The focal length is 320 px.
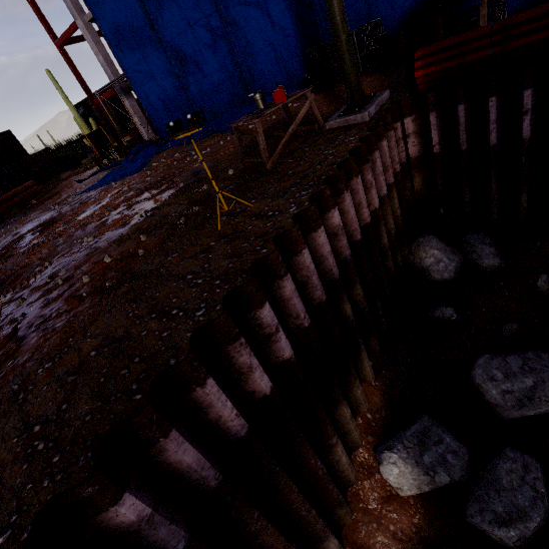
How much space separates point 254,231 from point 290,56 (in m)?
11.9

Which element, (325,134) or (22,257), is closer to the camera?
(325,134)

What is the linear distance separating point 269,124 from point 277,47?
5.36m

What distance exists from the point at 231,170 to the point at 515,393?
21.6ft

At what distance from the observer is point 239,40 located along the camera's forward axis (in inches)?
525

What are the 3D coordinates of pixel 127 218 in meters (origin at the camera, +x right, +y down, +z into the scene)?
(-3.36, -1.28, 7.25)

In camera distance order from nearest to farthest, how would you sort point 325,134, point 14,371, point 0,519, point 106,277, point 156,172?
point 0,519 → point 14,371 → point 106,277 → point 325,134 → point 156,172

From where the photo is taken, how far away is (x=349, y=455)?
19.0 ft

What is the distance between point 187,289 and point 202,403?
1.29 metres

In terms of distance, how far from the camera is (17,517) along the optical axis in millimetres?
2168

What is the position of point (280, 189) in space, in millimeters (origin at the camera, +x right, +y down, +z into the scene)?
(88, -1395, 5201)

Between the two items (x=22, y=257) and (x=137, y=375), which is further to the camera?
(x=22, y=257)

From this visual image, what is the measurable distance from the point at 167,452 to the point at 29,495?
3.04ft

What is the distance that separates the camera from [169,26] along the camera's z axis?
14.5m

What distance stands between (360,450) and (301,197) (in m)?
4.65

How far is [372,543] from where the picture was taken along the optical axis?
5.53m

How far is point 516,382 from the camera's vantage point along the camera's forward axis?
5259mm

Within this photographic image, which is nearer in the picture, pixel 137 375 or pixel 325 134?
pixel 137 375

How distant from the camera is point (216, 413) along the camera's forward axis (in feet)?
10.2

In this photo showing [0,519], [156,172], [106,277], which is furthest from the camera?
[156,172]

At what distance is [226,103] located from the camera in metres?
15.8

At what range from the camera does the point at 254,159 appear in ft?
20.7

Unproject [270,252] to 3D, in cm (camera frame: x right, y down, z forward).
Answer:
(-4, -25, 360)
